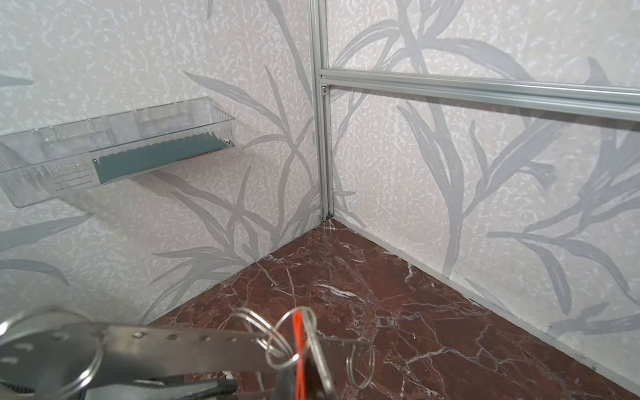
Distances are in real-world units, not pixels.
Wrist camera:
Operator: What's the straight distance from point 407,305 over to point 369,88? Answer in a sentence.
Robot: As the crow flies, point 407,305 to point 369,88 is 449 millimetres.
Operator: Point 155,81 is how far from the camera? Answer in a sentence.
Robot: The image puts point 155,81 at a depth of 541 millimetres.
Operator: Which is closer to the camera if you compare point 407,305 and point 228,213? Answer in a sentence.
Robot: Point 407,305 and point 228,213 differ in depth, and the closer of them is point 407,305.
Operator: Hey, which is nearer the camera, point 423,85 or point 369,88? Answer in a sentence.
Robot: Checking point 423,85 against point 369,88, the one with less depth is point 423,85.
